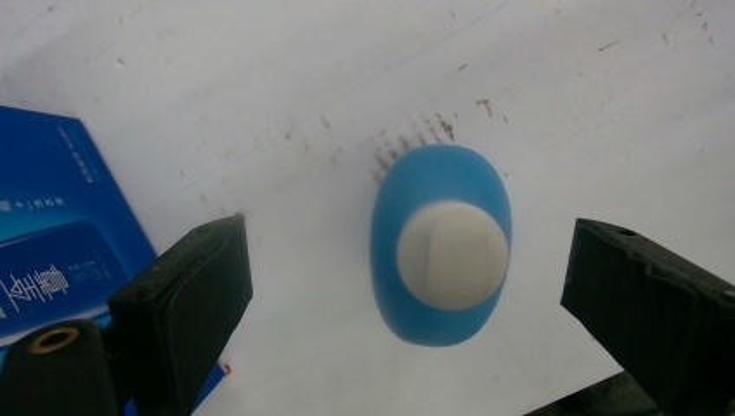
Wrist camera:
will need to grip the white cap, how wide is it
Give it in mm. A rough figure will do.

Side to side, the width of the white cap is about 31 millimeters.

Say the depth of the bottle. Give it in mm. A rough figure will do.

The distance between the lens and the bottle is 128 millimeters.

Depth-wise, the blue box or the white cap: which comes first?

Of the two, the blue box and the white cap, the one nearest the camera is the white cap.

